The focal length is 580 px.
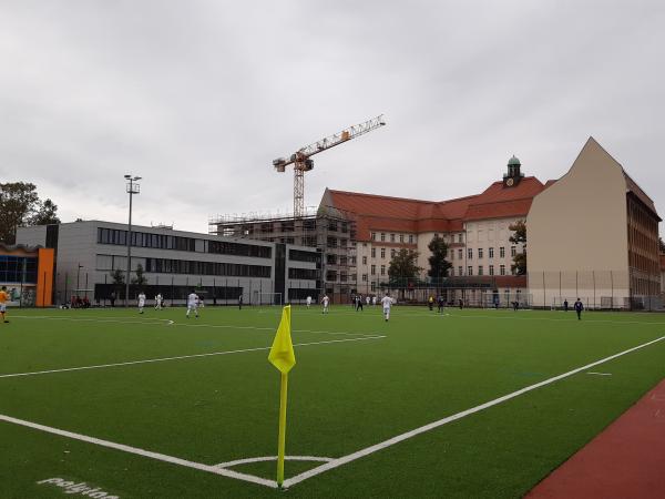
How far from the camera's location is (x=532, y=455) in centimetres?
655

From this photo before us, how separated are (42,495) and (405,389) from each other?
276 inches

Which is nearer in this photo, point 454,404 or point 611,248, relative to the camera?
point 454,404

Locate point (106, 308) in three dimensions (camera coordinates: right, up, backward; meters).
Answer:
(-22.89, -6.02, -58.94)

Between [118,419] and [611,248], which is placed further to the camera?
[611,248]

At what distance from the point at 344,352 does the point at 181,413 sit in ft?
31.5

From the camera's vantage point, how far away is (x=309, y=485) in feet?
18.2

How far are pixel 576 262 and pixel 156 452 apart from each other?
74.3m

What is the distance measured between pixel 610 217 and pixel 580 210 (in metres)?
3.72

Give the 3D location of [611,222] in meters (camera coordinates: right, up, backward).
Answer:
(34.26, 3.34, -71.38)

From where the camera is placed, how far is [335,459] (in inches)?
251

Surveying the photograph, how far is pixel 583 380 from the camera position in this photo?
12.3 m

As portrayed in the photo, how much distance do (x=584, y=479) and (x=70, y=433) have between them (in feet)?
20.0

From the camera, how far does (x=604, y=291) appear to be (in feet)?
232

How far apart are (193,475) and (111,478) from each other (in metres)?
0.79

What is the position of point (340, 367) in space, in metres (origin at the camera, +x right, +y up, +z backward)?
(0.20, -2.88, -14.16)

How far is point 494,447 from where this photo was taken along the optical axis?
6895mm

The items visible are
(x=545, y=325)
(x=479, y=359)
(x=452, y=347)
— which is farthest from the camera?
(x=545, y=325)

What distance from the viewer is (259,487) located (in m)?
5.49

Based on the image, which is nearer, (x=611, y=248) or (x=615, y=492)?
(x=615, y=492)

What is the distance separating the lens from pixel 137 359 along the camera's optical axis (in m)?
15.4

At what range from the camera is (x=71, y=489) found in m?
5.40

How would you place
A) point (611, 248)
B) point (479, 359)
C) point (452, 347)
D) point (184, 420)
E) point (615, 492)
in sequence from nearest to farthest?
point (615, 492) → point (184, 420) → point (479, 359) → point (452, 347) → point (611, 248)
